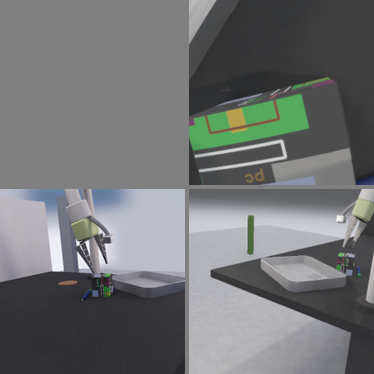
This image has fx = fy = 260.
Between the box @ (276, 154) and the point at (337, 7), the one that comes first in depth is the box @ (276, 154).
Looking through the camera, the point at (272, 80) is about 17.6 cm away.
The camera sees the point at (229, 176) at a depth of 11.5 cm.
